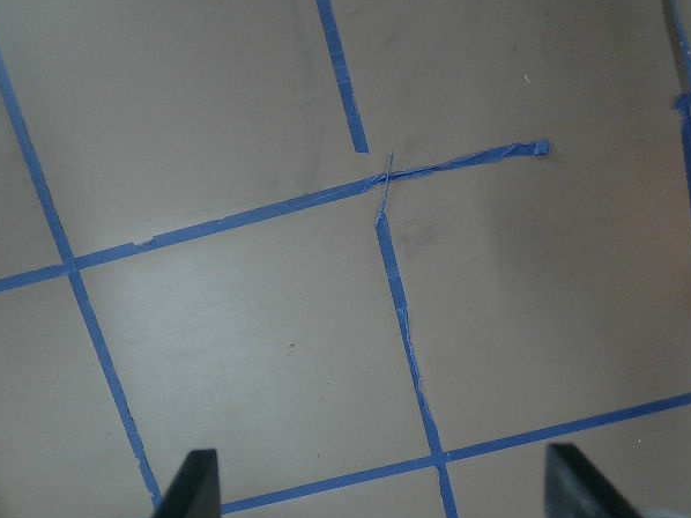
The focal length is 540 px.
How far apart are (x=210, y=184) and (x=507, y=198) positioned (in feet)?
0.75

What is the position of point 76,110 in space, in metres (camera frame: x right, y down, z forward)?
(-0.202, -0.112, 0.400)

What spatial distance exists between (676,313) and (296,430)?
321mm

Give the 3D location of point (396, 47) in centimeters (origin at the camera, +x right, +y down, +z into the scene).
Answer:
(3.7, -15.4, 39.3)

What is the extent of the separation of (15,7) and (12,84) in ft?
0.18

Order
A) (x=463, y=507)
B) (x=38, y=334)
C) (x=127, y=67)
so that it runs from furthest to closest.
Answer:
1. (x=463, y=507)
2. (x=38, y=334)
3. (x=127, y=67)

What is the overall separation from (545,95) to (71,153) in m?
0.36

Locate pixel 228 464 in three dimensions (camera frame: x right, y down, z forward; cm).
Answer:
(-10.0, 17.4, 45.2)

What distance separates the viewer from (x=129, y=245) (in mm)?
419

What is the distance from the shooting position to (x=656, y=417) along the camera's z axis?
0.45 m

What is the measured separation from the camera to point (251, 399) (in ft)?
1.45

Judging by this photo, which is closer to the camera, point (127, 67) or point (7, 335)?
point (127, 67)

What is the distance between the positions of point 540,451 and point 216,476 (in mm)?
380

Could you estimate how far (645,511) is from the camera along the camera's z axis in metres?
0.46

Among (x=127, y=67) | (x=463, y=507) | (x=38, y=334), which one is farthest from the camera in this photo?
(x=463, y=507)

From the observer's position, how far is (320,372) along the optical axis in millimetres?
438

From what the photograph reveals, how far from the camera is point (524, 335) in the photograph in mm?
432

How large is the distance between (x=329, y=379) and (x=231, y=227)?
0.15 m

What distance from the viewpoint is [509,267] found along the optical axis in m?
0.42

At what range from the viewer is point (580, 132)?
1.325ft

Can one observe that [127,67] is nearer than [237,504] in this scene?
Yes

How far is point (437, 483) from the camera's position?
45.6cm

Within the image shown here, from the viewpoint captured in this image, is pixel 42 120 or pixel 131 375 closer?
pixel 42 120
